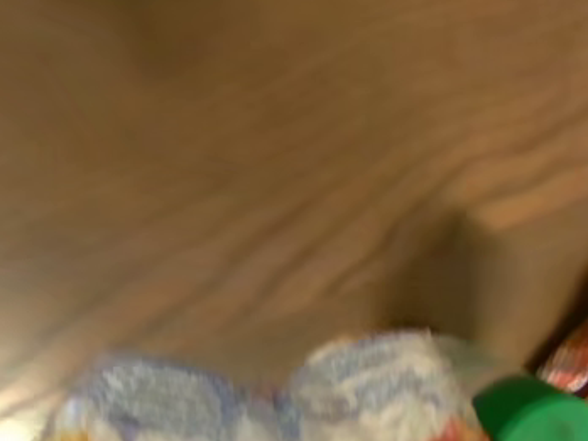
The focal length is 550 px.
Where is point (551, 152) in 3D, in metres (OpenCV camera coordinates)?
(0.143, -0.037, 0.320)

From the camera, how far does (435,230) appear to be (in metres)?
0.30

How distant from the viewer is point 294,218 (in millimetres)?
263

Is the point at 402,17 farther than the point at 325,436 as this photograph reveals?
Yes

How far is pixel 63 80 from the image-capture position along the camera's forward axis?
0.21 m

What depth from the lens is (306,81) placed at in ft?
0.84

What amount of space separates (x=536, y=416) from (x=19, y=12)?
242mm

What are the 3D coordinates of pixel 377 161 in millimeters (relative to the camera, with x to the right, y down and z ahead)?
(41, -29, 277)

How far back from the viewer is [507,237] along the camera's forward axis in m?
0.32

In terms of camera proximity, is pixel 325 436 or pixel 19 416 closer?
pixel 325 436

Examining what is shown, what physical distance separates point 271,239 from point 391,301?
0.08 meters

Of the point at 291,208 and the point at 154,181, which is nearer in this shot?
the point at 154,181

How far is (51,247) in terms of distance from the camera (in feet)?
0.72

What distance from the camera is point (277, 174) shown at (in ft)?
0.84

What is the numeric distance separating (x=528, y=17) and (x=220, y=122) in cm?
17.6

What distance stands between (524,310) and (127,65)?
10.13 inches

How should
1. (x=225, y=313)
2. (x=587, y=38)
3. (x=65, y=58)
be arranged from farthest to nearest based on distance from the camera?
(x=587, y=38)
(x=225, y=313)
(x=65, y=58)

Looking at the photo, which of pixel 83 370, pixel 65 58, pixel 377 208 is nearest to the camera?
pixel 65 58

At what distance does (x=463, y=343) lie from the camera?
31.0cm

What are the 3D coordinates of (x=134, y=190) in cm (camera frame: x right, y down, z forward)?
(-6.9, -1.3, 23.1)

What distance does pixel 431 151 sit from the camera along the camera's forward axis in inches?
11.36

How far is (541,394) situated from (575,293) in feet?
0.53

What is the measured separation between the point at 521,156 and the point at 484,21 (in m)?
0.07
